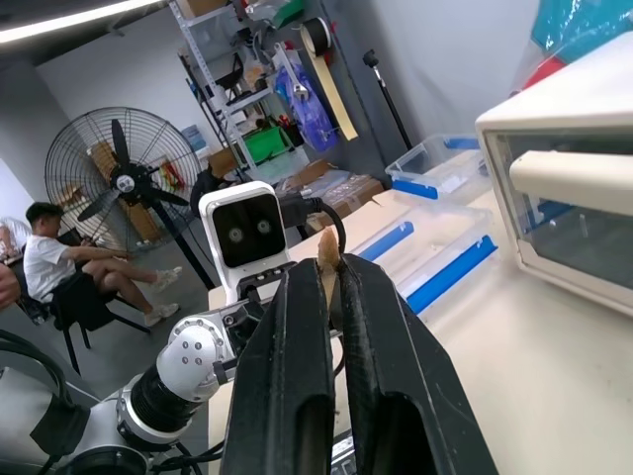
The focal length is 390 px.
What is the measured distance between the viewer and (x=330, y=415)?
60 millimetres

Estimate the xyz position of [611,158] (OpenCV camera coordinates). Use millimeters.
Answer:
(189, -48, 240)

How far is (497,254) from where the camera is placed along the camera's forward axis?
0.48 meters

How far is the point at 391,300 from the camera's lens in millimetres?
76

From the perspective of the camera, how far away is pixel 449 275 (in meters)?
0.42

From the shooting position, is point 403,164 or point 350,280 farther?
point 403,164

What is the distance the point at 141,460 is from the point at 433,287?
0.32 metres

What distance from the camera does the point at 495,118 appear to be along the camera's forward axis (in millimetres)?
349

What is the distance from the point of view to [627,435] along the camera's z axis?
0.25 metres

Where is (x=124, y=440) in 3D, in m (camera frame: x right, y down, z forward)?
(-0.154, 0.171, 0.322)

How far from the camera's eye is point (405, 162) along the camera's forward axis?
2.573ft

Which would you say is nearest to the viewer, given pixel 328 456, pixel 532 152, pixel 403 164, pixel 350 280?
pixel 328 456

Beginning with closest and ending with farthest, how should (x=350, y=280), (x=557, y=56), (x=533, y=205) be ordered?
(x=350, y=280) → (x=533, y=205) → (x=557, y=56)

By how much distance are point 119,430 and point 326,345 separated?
0.34 metres

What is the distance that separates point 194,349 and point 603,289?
1.084ft

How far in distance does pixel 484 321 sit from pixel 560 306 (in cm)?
7.2

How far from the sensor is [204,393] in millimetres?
309

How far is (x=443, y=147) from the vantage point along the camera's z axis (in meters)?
0.79

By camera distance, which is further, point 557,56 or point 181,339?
point 557,56

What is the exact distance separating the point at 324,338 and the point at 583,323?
1.225 ft

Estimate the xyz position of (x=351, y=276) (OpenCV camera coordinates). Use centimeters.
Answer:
(0.9, 0.9, 8.5)

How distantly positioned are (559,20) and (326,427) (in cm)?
75.1

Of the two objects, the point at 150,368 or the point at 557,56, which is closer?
the point at 150,368
